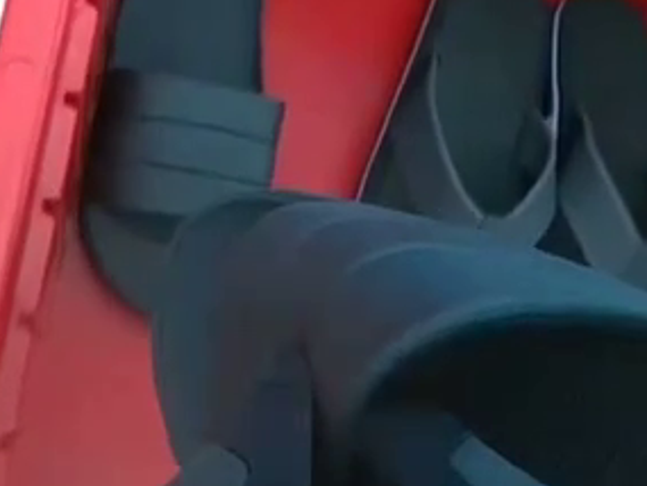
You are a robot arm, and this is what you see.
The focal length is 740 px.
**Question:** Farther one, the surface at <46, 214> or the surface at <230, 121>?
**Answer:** the surface at <230, 121>

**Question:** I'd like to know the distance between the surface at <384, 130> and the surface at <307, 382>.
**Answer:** roughly 37 centimeters

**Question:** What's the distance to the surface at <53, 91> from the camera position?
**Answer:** roughly 20 centimeters

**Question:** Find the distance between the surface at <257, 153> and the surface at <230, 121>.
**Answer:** roughly 2 centimeters

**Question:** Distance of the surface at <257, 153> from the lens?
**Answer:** roughly 37 centimeters

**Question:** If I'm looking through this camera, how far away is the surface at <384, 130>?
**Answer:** roughly 45 centimeters

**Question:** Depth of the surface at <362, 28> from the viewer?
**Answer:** roughly 47 centimeters

